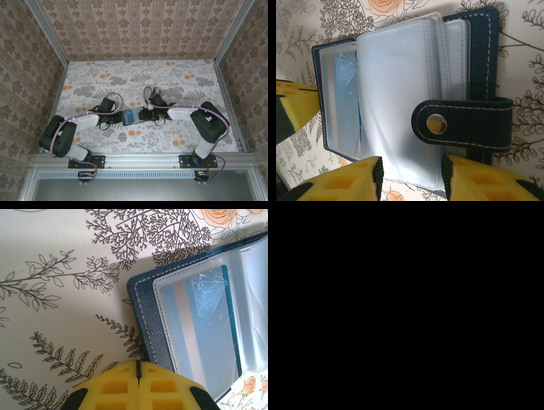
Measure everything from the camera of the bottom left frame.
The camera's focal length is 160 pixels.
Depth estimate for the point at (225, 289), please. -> 10.4 cm
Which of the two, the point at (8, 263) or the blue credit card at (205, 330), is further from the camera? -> the blue credit card at (205, 330)
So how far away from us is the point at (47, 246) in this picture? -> 7.0 cm
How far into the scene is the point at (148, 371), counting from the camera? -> 7.8 cm
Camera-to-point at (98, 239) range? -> 7.9 cm
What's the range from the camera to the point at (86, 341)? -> 8.2 cm
